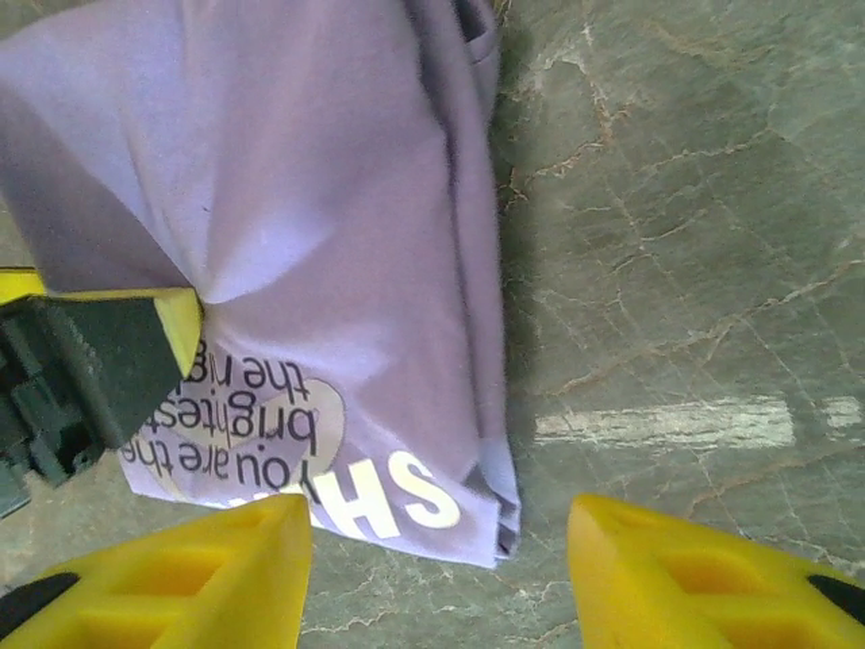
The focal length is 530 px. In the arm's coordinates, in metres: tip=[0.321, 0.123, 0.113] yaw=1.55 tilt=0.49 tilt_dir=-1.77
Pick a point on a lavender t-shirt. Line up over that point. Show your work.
Lavender t-shirt: at (277, 156)
Going straight down, the gripper lands at: (577, 333)
Error right in the picture: about -0.085 m
Error up in the picture: about 0.055 m
Picture right, in the arm's axes = (cos(yaw), sin(yaw)) = (cos(1.55), sin(1.55)) = (0.021, 1.000)
Picture up, in the arm's axes = (-sin(yaw), cos(yaw)) = (-1.000, 0.021)
Move = error right * picture right + error up * picture up = -0.085 * (0.021, 1.000) + 0.055 * (-1.000, 0.021) = (-0.057, -0.084) m
Goal = tip + move = (0.321, 0.123) + (-0.057, -0.084) = (0.264, 0.039) m
Distance to move = sqrt((-0.057)^2 + (-0.084)^2) = 0.102 m
Lined up already (within 0.02 m)? 0.102 >= 0.02, so no
